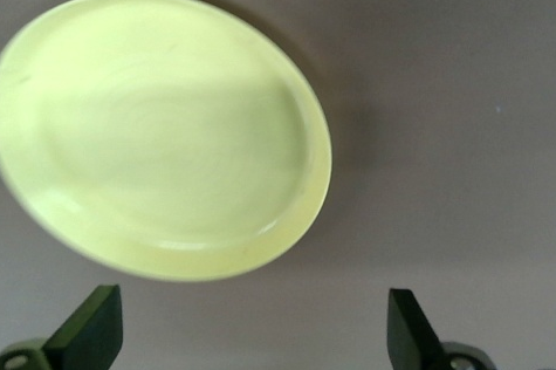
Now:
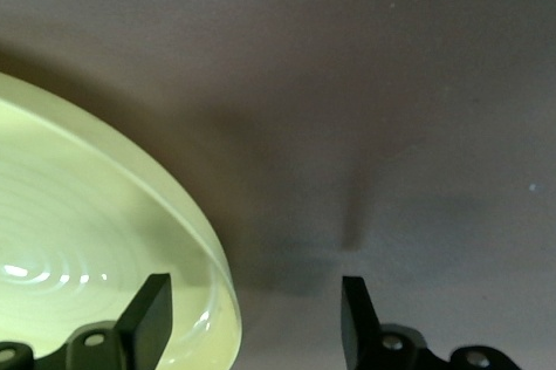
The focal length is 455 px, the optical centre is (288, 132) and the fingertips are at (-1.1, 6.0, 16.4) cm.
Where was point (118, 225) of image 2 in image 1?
[248, 107]
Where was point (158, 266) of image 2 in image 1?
[269, 146]
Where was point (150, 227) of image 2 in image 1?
[271, 105]
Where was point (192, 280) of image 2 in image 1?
[290, 163]
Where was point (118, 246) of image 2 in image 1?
[244, 126]
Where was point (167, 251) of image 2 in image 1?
[279, 131]
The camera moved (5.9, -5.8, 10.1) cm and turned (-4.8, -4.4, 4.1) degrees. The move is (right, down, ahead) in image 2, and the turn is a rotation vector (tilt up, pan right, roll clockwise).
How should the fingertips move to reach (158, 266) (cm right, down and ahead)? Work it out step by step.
Match in image 1: (269, 146)
Lens distortion: small
Without the rotation = (269, 146) rotated by (4.8, 4.4, -4.1) degrees = (304, 108)
Parallax in y = 108 - 266 = -158 px
Pixels from centre = 108 - 132 = -24 px
Depth = (focal length * move down - pixels from centre * move ahead) / parallax = (455 * (-5.8) - (-24) * 10.1) / (-158) = (-2639 - (-242.4)) / (-158) = -2396.6 / (-158) = 15.2 cm
Right of the camera = (x - centre x) * depth / focal length = (158 - 288) * 15.2 / 455 = -4.3 cm
Down from the camera = (y - centre y) * depth / focal length = (266 - 132) * 15.2 / 455 = 4.5 cm
Offset = (right, down, depth) - fingertips = (-4.3, 4.5, 15.2) - (-1.1, 6.0, 16.4) = (-3.2, -1.5, -1.2) cm
Between the fingers? maybe
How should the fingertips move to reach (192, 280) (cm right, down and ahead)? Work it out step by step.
Match in image 1: (290, 163)
Lens distortion: small
Without the rotation = (290, 163) rotated by (4.8, 4.4, -4.1) degrees = (326, 123)
Parallax in y = 123 - 280 = -157 px
Pixels from centre = 123 - 132 = -9 px
Depth = (focal length * move down - pixels from centre * move ahead) / parallax = (455 * (-5.8) - (-9) * 10.1) / (-157) = (-2639 - (-90.9)) / (-157) = -2548.1 / (-157) = 16.2 cm
Right of the camera = (x - centre x) * depth / focal length = (192 - 288) * 16.2 / 455 = -3.4 cm
Down from the camera = (y - centre y) * depth / focal length = (280 - 132) * 16.2 / 455 = 5.3 cm
Offset = (right, down, depth) - fingertips = (-3.4, 5.3, 16.2) - (-1.1, 6.0, 16.4) = (-2.3, -0.7, -0.2) cm
Between the fingers? maybe
